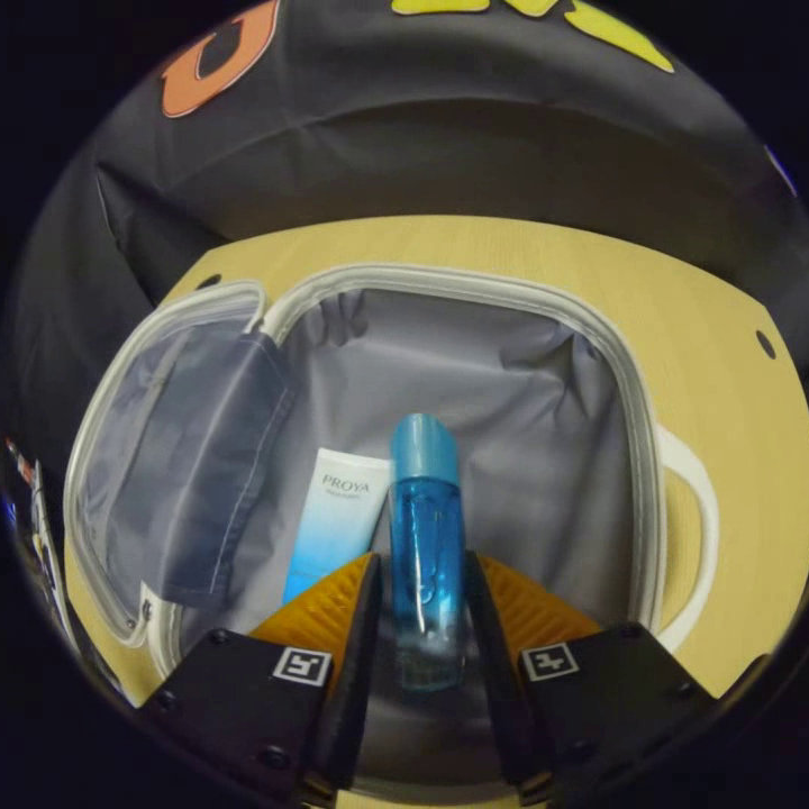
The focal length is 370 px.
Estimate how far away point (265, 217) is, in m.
0.425
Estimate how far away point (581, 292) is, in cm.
32.8
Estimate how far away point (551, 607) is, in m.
0.097
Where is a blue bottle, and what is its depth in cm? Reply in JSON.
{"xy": [426, 506], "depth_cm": 14.2}
